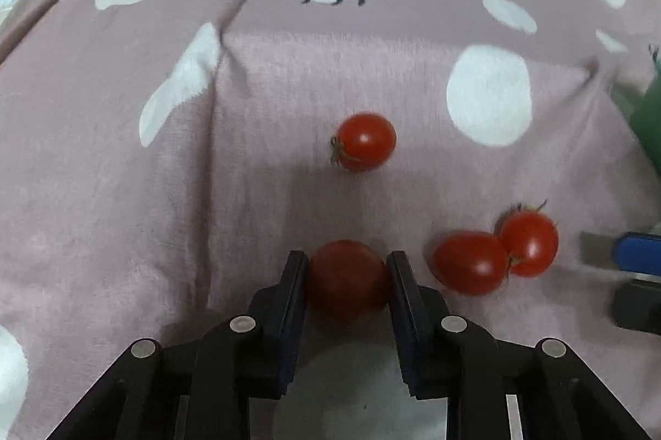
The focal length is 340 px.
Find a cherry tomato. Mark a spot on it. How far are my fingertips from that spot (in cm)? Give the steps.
Where the fingertips would meet: pixel (348, 261), depth ≈ 13.1 cm
Cherry tomato: pixel (346, 277), depth ≈ 10.4 cm
Forward = object depth - fingertip depth = 10.4 - 13.1 = -2.7 cm
Right of the fingertips ≈ 0.0 cm
Down from the fingertips ≈ -0.2 cm
Total distance = √(forward² + right² + down²) = √((-2.7)² + 0.0² + (-0.2)²) = 2.7 cm
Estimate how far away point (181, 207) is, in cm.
10.7
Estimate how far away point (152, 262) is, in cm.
9.2
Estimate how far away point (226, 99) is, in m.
0.15
